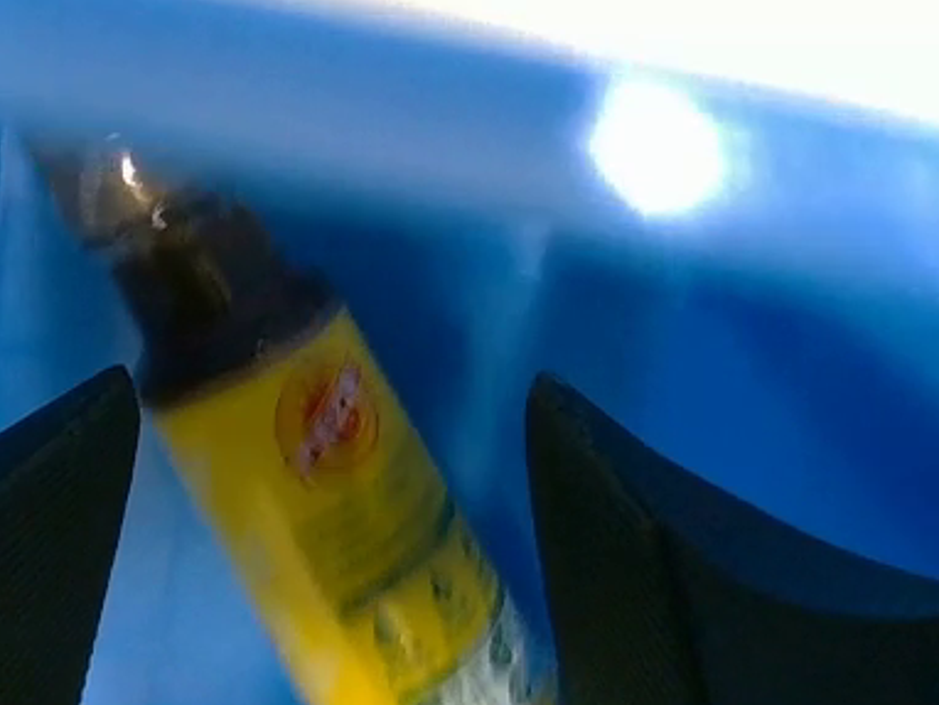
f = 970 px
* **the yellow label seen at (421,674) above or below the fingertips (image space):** below
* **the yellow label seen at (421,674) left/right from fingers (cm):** right by 1.5
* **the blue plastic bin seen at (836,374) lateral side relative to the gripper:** right
